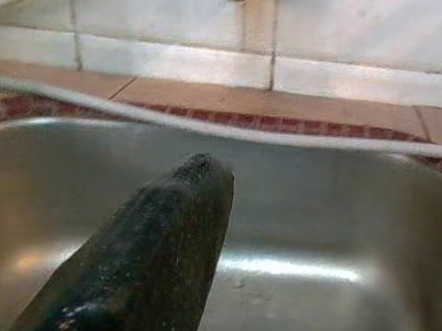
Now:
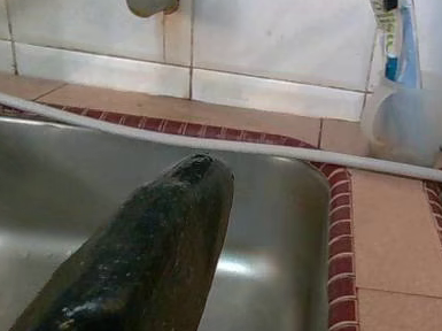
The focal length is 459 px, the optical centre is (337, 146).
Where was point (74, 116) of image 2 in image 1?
[157, 115]
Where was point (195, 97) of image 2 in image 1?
[277, 87]
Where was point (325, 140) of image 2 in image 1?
[434, 132]
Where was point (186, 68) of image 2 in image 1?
[267, 56]
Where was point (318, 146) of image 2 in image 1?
[429, 139]
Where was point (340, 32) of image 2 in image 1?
[440, 11]
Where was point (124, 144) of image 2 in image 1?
[216, 144]
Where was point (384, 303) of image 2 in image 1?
out of view
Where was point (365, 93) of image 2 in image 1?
out of view
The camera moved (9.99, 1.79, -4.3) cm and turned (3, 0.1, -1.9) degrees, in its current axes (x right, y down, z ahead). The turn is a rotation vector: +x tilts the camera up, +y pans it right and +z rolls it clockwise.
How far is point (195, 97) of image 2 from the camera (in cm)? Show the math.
In image 1: (277, 87)
Lens distortion: small
Corrected for the turn = (277, 87) rotated by (-3, -0.1, 1.9) degrees = (278, 109)
Disparity in x = 278 − 195 = 83 px
Pixels from centre = 278 − 337 = -59 px
Depth = (focal length × move right − pixels from centre × move ahead) / disparity = (459 × 9.99 − (-59) × (-4.3)) / 83 = (4585.41 − 253.7) / 83 = 4331.71 / 83 = 52.2 cm
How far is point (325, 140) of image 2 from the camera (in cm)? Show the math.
In image 1: (434, 132)
Lens distortion: small
Corrected for the turn = (434, 132) rotated by (-3, -0.1, 1.9) degrees = (433, 159)
Disparity in x = 433 − 325 = 108 px
Pixels from centre = 433 − 337 = 96 px
Depth = (focal length × move right − pixels from centre × move ahead) / disparity = (459 × 9.99 − 96 × (-4.3)) / 108 = (4585.41 − (-412.8)) / 108 = 4998.21 / 108 = 46.3 cm
